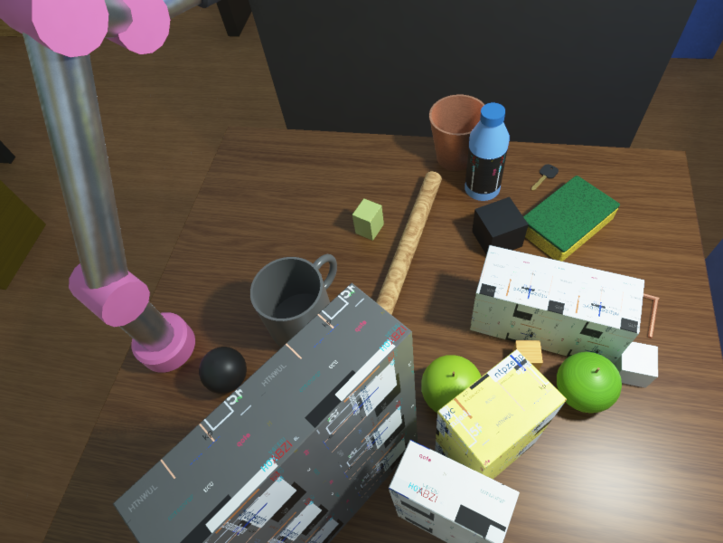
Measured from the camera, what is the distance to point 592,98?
0.99m

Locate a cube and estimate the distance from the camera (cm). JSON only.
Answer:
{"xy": [500, 225], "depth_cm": 66.9}

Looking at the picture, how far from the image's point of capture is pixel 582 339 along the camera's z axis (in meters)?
0.58

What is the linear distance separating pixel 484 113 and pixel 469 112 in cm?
12.8

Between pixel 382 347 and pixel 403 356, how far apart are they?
2.8cm

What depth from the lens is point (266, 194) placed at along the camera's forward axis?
80.9 cm

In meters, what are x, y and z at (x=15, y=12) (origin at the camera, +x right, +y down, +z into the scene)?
(-0.239, -0.179, 0.356)

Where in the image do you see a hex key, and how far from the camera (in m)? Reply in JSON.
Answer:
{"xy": [652, 313], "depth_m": 0.634}

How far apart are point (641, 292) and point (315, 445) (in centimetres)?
40.6

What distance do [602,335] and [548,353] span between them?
85 millimetres

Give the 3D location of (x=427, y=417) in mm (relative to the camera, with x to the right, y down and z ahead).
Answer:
(76, 170, 600)

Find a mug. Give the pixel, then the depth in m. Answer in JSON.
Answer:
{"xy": [291, 294], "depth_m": 0.698}

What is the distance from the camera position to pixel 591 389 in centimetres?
54.1

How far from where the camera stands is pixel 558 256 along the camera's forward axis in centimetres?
67.8

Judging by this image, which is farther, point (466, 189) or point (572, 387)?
point (466, 189)

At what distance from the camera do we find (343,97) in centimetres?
110.6

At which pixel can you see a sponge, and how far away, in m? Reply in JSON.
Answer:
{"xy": [569, 218], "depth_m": 0.687}

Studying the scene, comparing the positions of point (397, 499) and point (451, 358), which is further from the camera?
point (451, 358)

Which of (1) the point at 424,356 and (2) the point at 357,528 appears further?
(1) the point at 424,356

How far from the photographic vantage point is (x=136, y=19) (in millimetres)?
455

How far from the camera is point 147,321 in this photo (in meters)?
0.59
